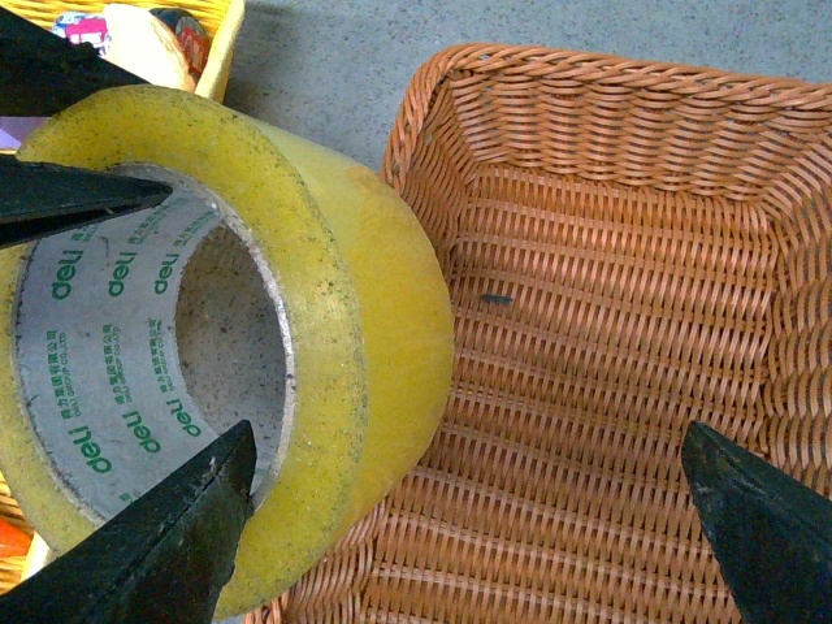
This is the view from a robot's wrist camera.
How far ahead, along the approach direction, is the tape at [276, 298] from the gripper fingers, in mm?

6

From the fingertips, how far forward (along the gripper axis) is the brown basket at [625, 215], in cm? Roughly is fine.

20

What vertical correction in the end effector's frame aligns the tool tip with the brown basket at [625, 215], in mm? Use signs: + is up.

-23

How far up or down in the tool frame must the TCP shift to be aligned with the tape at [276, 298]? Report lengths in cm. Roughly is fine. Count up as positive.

3

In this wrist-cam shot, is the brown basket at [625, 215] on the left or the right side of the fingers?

right

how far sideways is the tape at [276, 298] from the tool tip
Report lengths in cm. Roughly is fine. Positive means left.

3

